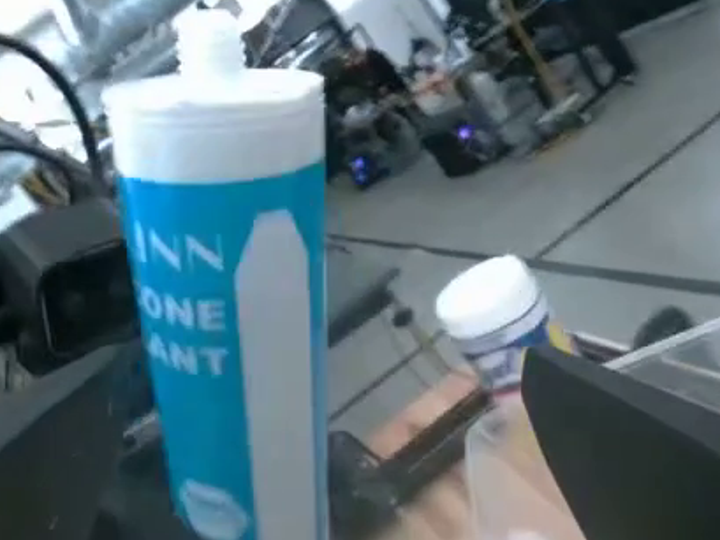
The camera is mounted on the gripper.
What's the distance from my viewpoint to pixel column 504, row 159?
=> Looks like 4.78 metres.
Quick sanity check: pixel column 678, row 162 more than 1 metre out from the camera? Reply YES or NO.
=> YES
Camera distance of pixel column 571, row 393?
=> Roughly 0.10 metres.
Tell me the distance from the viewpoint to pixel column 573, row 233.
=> Approximately 3.06 metres.
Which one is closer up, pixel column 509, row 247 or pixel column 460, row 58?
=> Pixel column 509, row 247 is nearer.
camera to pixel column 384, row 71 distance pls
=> Pixel column 384, row 71 sits about 5.20 metres away.
